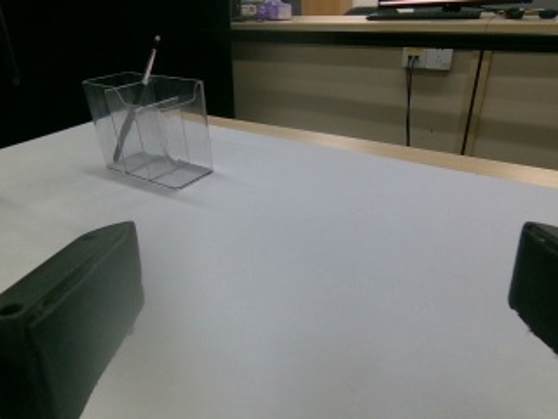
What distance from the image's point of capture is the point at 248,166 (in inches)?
17.35

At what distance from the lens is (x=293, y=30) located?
1.20m

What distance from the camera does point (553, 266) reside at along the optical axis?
0.07 meters

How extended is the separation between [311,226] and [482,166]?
0.28 metres

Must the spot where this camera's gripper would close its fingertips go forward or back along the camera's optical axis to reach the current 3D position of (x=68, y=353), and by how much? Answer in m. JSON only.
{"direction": "back", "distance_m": 0.050}

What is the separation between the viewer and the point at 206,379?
20.1cm

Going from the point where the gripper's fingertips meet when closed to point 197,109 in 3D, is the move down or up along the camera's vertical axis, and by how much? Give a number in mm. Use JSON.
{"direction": "up", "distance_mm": 109}

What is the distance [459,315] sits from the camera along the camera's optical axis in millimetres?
228

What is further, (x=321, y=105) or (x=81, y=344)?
(x=321, y=105)

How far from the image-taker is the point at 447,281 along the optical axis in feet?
0.83

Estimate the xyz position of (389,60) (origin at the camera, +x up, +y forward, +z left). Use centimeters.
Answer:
(56.6, 142.0, -42.0)

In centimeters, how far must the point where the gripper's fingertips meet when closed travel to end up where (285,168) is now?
32.6

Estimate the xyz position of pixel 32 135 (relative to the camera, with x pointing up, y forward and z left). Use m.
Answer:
(0.174, 0.902, 0.578)

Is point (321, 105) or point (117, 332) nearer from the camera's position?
point (117, 332)

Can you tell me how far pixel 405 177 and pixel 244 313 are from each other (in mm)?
246

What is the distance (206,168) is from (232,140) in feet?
0.36

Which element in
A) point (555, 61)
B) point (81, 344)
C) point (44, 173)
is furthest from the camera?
point (555, 61)

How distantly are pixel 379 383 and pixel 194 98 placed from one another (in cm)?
30.8

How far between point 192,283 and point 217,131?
1.103 ft

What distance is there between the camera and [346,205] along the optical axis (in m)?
0.35

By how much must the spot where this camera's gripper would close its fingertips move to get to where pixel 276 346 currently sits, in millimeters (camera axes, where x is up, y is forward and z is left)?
(-72, 105, 14)

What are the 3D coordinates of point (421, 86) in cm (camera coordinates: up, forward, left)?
(46.4, 140.8, -53.6)

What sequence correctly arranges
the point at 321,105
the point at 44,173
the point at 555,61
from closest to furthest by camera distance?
the point at 44,173
the point at 555,61
the point at 321,105

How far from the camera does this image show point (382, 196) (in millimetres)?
365

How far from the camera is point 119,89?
15.71 inches

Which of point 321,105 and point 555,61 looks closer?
point 555,61

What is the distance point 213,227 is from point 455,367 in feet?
0.69
